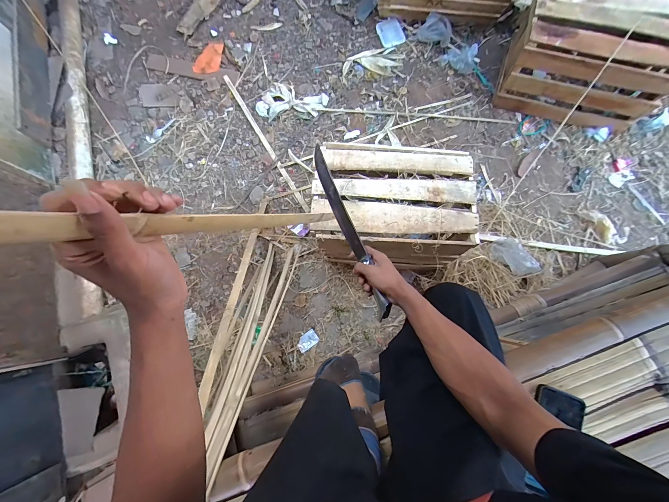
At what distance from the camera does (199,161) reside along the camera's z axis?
141.1cm

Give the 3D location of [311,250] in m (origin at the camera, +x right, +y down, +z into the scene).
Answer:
(-0.103, -0.004, 1.284)

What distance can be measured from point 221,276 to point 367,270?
3.038ft

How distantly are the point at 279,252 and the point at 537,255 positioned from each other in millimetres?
1147

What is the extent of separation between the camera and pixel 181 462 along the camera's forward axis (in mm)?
259

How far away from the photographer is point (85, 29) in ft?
5.206

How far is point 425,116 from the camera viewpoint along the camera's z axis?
145.4 centimetres

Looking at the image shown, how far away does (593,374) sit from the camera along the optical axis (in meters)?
0.538

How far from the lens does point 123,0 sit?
5.380 feet

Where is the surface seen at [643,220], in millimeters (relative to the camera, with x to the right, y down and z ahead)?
(1467, -143, 1358)

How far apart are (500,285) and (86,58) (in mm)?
2405

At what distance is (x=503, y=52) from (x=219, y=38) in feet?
5.082

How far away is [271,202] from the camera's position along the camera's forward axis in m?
1.334

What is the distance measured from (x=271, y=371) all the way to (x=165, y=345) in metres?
1.000

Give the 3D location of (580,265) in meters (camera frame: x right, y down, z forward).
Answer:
(1.068, 0.064, 1.241)

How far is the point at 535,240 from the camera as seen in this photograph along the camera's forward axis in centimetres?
130.1

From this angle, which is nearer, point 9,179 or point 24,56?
point 9,179

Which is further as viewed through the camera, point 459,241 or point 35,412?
point 35,412

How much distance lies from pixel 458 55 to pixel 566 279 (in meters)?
1.233

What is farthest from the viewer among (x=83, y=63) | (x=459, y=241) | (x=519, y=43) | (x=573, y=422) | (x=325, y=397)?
(x=83, y=63)

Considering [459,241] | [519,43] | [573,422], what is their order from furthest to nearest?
[519,43] > [459,241] > [573,422]

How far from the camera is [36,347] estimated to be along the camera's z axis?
1.038 metres

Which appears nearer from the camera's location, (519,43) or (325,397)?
(325,397)
